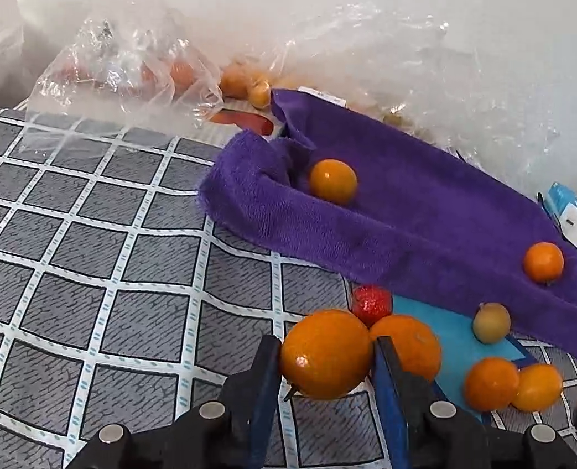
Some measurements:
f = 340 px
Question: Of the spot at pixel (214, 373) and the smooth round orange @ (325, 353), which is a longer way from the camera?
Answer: the spot at pixel (214, 373)

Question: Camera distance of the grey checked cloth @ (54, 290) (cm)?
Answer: 13.3 cm

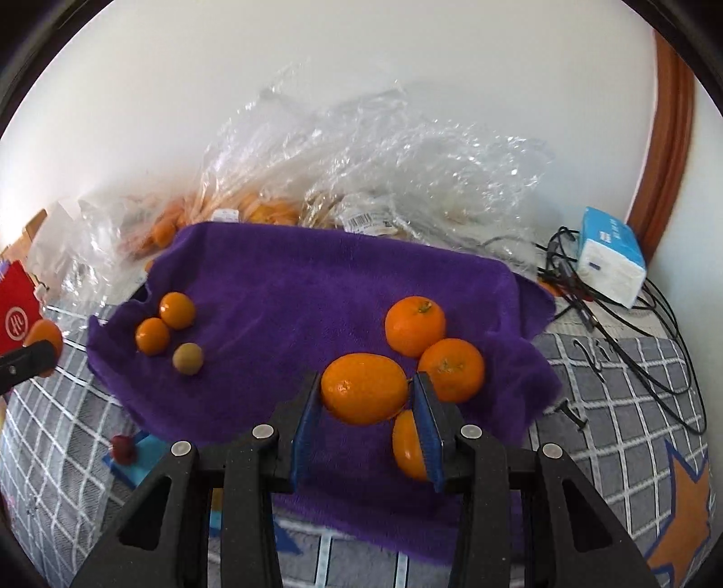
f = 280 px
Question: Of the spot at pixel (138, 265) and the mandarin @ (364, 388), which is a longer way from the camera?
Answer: the spot at pixel (138, 265)

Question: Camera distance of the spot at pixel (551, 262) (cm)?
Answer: 27.7 cm

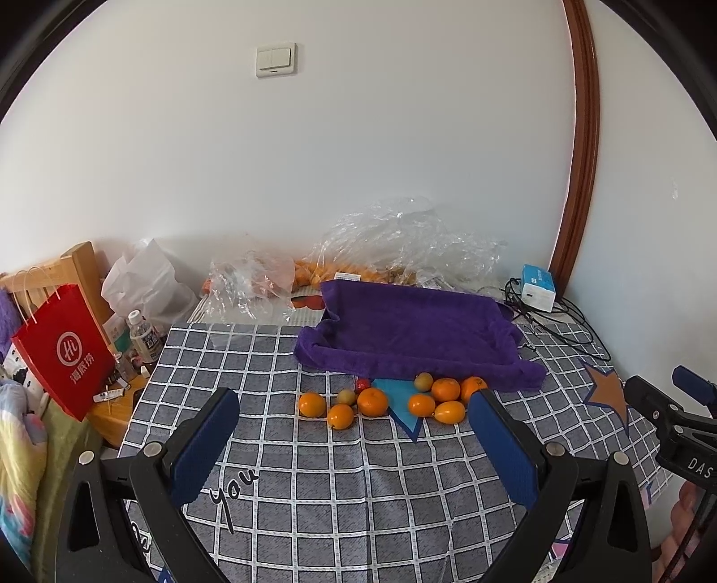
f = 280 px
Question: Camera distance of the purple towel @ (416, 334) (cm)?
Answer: 47.5 cm

